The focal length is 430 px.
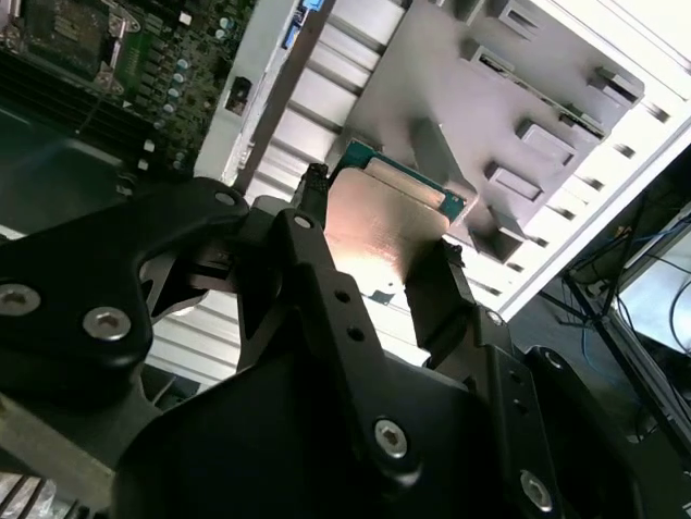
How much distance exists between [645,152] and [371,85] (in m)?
0.274

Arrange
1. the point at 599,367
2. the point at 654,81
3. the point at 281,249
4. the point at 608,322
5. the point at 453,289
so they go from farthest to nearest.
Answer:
the point at 599,367 → the point at 608,322 → the point at 654,81 → the point at 453,289 → the point at 281,249

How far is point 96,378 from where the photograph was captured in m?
0.059

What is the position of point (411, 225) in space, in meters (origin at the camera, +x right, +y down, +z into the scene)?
(0.022, -0.011, 0.144)

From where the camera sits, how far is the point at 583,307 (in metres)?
1.244

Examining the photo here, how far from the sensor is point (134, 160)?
401mm

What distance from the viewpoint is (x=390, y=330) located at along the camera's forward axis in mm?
550

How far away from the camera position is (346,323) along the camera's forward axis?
79mm

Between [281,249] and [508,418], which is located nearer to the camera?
[508,418]

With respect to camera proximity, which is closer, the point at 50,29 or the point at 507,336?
the point at 507,336

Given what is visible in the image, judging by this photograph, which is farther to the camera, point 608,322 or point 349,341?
point 608,322

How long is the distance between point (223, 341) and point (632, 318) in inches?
57.15

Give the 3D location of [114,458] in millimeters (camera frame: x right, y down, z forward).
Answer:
(-31, 27, 58)

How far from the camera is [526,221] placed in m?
0.452

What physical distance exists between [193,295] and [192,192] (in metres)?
0.024

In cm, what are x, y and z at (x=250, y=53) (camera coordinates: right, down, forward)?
(-4.7, -10.3, 21.4)

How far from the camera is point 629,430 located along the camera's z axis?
6.620ft

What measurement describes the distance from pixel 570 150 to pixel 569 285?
1.082 m

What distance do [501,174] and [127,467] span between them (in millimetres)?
411

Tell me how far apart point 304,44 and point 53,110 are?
23.0 centimetres

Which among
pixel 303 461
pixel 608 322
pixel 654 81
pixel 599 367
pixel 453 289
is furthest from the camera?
pixel 599 367

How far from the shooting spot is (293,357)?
0.252 feet

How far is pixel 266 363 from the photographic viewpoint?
7.4 centimetres
